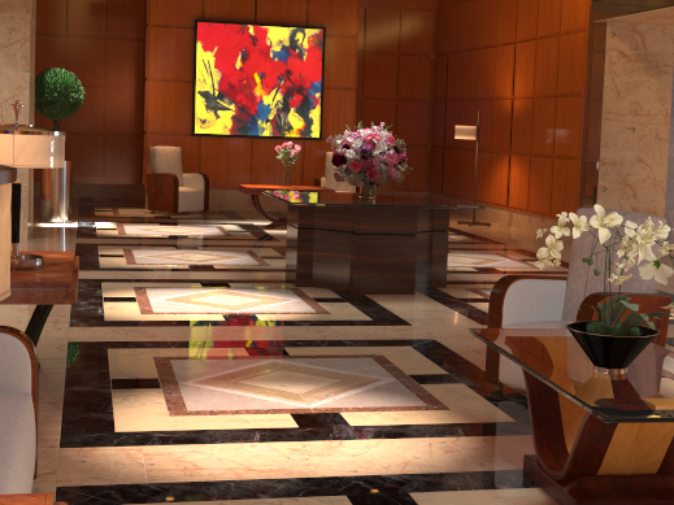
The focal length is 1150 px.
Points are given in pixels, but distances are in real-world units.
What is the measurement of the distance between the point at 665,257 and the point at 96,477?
9.90m

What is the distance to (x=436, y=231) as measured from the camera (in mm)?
9836

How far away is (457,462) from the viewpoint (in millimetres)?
4690

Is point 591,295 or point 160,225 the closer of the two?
point 591,295

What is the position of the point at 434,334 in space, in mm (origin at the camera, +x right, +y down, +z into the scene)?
(647, 541, 7625)

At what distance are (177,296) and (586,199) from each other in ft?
22.7

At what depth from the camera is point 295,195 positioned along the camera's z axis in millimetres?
9887

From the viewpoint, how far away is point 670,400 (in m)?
3.75

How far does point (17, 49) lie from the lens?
12283 mm

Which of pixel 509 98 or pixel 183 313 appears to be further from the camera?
pixel 509 98

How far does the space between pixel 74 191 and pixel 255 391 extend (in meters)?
14.2

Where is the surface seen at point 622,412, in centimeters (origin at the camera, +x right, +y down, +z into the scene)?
(89, 50, 357)

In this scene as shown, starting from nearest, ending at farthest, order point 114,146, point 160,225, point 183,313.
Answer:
1. point 183,313
2. point 160,225
3. point 114,146

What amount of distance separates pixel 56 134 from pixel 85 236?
7.78m

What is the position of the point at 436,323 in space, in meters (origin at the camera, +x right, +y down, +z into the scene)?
(0.70, 0.50, 8.04)

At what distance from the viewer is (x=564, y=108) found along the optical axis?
48.4 ft

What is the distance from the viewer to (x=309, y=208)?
9568 mm

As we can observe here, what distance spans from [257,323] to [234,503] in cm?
370

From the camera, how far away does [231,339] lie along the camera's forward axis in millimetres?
7200

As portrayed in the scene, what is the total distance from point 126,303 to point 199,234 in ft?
17.7

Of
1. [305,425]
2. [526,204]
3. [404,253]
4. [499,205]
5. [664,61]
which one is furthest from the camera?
[499,205]

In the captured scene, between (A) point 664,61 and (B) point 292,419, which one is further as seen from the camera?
(A) point 664,61

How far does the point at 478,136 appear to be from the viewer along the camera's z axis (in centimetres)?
1649
